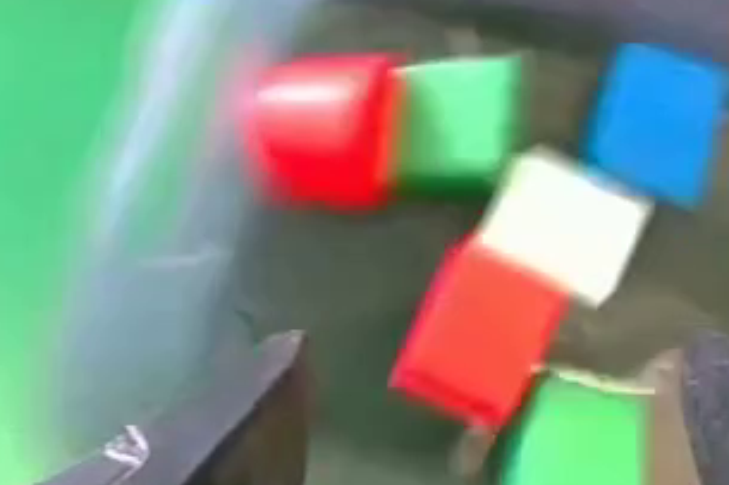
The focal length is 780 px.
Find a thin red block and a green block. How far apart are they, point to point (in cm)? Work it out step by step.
Thin red block: pixel (484, 328), depth ~ 19.5 cm
Green block: pixel (574, 481), depth ~ 19.6 cm
Offset in the image plane ~ 4.5 cm
Depth offset = 19.6 - 19.5 = 0.1 cm
Total distance = sqrt(offset in the image plane**2 + depth offset**2) = sqrt(4.5**2 + 0.1**2) = 4.5 cm
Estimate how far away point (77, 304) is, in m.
0.209
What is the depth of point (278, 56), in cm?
21.8
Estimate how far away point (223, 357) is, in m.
0.208
